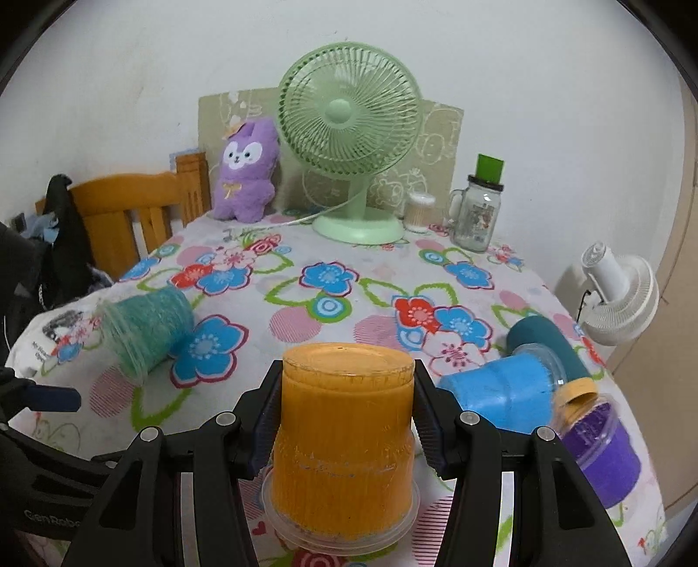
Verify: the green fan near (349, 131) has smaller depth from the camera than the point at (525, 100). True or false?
True.

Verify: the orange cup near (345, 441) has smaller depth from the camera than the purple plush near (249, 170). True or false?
True.

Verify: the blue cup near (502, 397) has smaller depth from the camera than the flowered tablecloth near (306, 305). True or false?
True.

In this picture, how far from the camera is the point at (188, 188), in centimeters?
Approximately 50.7 cm.

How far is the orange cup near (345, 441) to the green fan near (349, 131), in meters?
Approximately 0.351 m.

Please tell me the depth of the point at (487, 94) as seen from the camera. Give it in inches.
Approximately 15.9 in.

